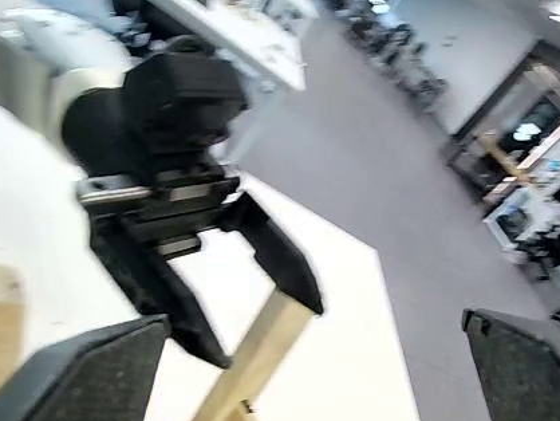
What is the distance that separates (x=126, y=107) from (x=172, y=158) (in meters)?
0.028

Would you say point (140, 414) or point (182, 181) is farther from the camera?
point (182, 181)

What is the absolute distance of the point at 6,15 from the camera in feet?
0.821

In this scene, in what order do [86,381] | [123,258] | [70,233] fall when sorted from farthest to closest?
[70,233] → [123,258] → [86,381]

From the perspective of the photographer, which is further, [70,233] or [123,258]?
[70,233]

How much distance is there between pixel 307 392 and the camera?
467 mm

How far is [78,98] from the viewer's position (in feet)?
0.768

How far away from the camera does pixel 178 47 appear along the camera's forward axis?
0.215 meters

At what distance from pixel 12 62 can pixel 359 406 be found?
0.474 m

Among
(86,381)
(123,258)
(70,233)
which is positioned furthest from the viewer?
(70,233)

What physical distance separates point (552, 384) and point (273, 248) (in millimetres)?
167

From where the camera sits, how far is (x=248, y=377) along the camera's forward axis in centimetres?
24.0

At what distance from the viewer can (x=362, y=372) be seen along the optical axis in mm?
540

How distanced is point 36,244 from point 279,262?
0.338 m

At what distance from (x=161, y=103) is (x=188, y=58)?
0.022 metres

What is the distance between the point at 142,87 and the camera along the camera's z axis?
19.3cm

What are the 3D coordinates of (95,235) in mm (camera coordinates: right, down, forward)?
(-82, 12, 195)

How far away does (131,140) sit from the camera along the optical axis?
21.1 cm

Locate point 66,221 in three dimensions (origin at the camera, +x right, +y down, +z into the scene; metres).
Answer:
(-0.236, 0.016, 0.491)

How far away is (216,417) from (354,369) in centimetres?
33.6

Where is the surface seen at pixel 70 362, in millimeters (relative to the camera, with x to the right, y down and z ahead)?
(-34, 25, 67)

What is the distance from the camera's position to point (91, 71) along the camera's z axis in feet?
0.774

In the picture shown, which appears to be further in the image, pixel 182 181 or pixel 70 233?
pixel 70 233
